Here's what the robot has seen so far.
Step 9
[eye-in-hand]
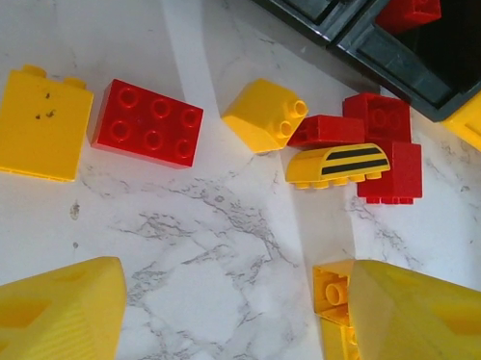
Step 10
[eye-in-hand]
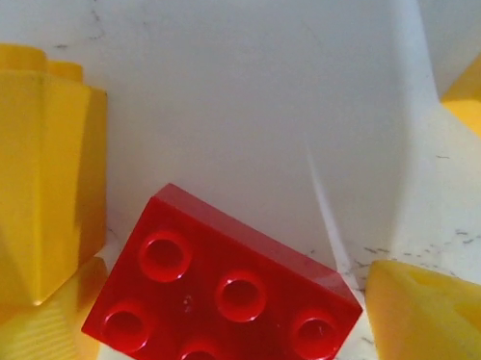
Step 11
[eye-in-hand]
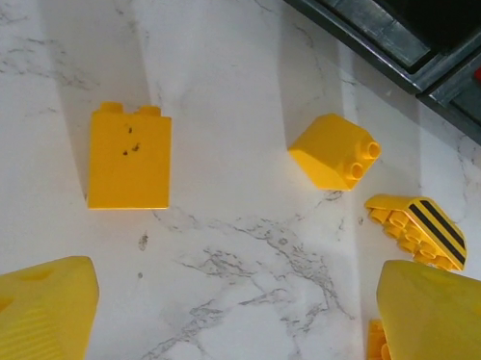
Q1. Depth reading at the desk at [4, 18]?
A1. Around 0.157 m.

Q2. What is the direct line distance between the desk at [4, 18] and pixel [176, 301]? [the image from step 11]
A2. Around 0.152 m.

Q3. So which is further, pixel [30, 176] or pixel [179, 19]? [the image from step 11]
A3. Pixel [179, 19].

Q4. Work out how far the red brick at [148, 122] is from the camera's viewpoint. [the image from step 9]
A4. Around 0.178 m.

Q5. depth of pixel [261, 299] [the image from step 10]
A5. Around 0.075 m.

